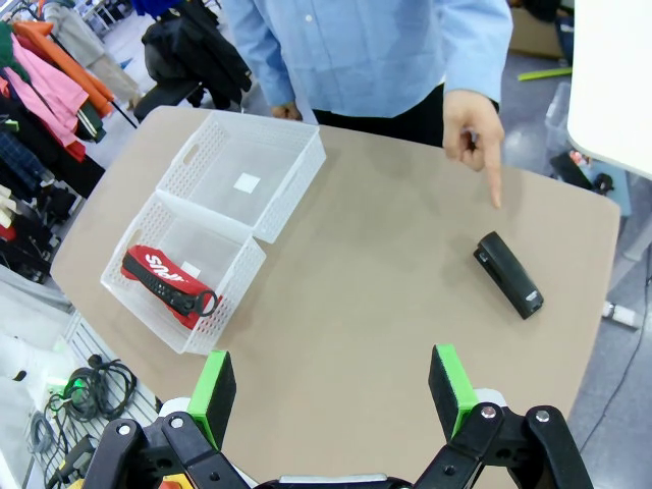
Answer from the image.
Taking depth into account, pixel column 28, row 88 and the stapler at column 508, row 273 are 1989 mm apart.
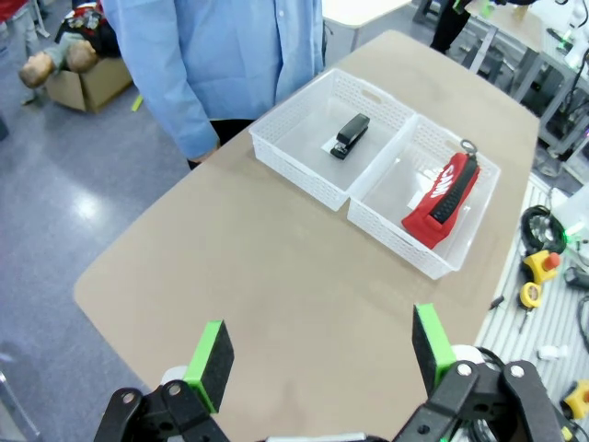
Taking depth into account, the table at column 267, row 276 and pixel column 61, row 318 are 1335 mm apart.
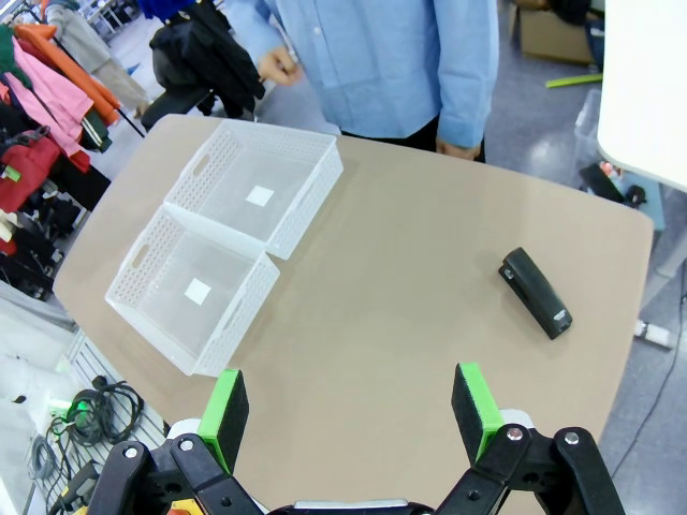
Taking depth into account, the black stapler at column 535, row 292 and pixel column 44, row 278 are 2763 mm apart.
